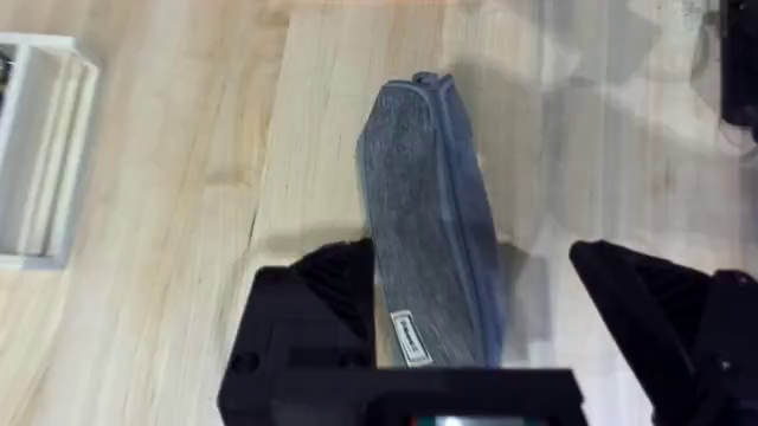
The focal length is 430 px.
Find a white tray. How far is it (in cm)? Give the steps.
Position in the image: (42, 155)
Edges: (49, 36), (49, 265)
Size in pixels = 265 - 36 = 229 px
Physical size ≈ 18.1 cm
Depth = focal length · physical size / size in pixels = 430 · 18.1 / 229 = 34.0 cm
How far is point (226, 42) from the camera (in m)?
0.383
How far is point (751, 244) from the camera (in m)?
0.345
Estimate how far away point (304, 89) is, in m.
0.374
